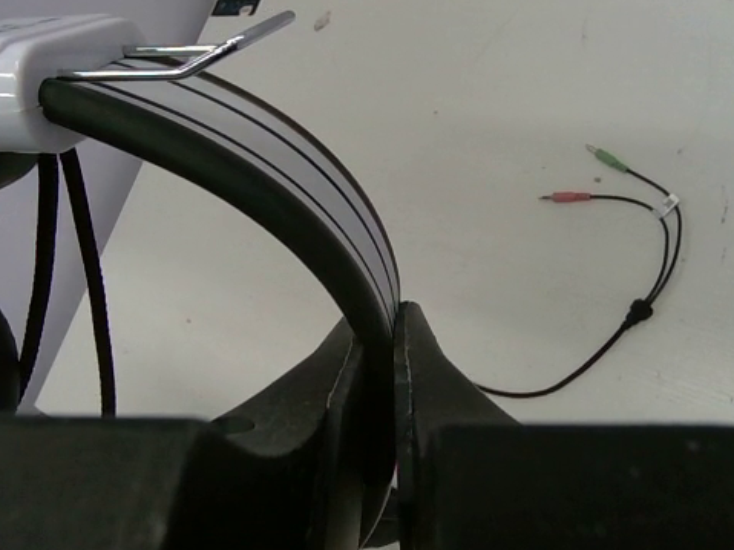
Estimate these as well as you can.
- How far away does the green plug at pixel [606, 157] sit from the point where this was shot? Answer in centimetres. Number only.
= 53.7
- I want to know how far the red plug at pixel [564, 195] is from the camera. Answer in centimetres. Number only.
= 54.9
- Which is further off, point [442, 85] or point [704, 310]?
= point [442, 85]
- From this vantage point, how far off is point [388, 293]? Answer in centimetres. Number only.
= 12.1
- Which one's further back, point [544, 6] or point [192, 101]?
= point [544, 6]
